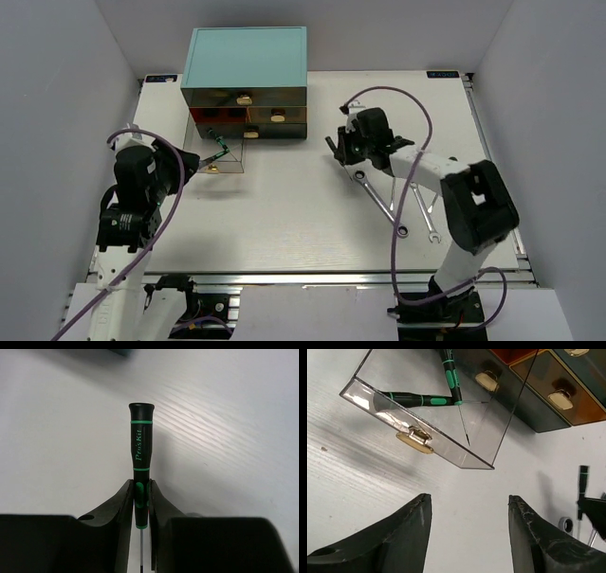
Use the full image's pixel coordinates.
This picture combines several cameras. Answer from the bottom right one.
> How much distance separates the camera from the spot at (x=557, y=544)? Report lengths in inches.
3.1 in
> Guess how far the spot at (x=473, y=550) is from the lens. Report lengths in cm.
44.6 cm
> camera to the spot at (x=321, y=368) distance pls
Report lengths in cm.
35.1 cm
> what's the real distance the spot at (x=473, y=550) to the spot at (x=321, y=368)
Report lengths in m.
0.326 m
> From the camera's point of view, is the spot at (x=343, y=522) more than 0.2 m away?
yes
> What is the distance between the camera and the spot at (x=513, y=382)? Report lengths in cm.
42.7 cm
